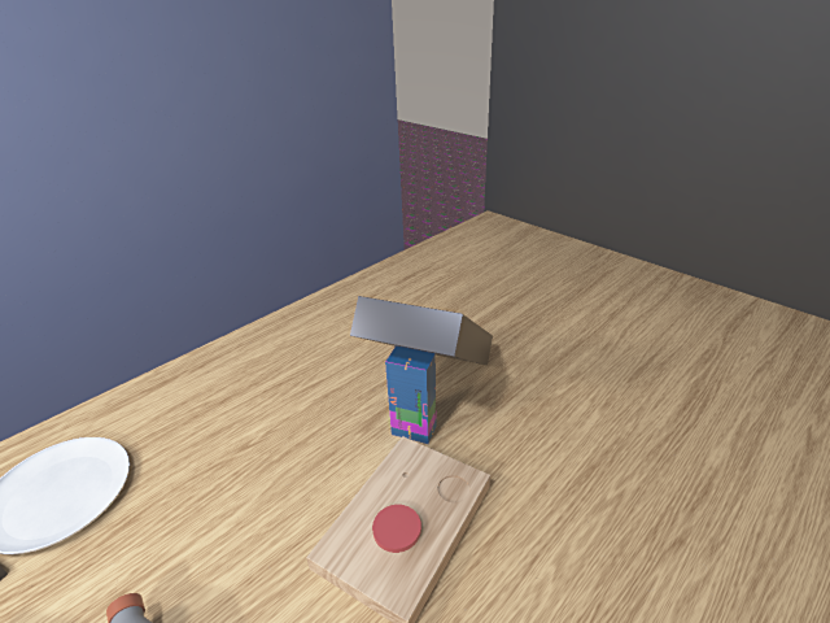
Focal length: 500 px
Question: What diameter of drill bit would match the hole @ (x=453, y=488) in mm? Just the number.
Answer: 37

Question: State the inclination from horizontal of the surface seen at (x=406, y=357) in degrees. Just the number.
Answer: 0

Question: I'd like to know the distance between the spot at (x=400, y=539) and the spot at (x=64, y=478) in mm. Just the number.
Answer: 445

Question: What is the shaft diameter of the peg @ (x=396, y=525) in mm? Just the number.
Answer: 52

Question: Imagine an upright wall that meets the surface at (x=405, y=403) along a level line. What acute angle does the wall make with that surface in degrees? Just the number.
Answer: 0

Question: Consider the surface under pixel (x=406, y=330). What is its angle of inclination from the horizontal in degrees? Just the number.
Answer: 49

